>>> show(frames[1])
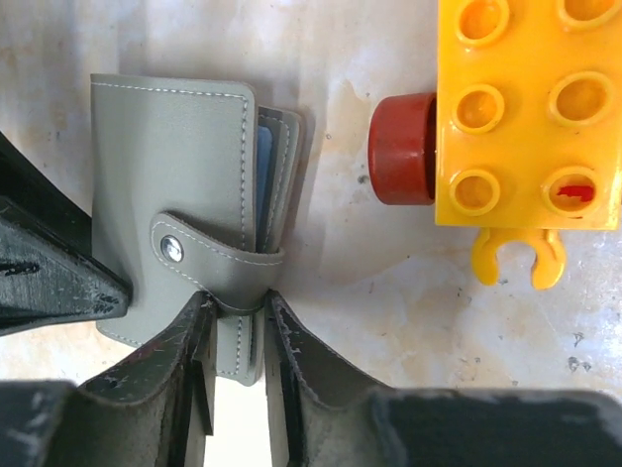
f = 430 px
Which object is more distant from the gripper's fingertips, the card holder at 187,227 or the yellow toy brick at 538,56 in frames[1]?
yellow toy brick
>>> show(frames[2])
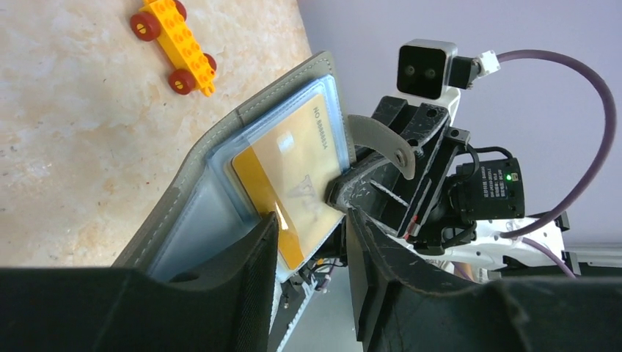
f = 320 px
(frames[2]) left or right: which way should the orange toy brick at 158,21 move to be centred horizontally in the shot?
right
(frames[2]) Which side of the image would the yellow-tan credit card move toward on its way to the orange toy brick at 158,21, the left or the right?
left
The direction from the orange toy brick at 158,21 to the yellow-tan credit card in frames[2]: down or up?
down
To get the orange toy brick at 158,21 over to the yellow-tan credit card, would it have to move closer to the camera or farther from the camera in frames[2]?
closer
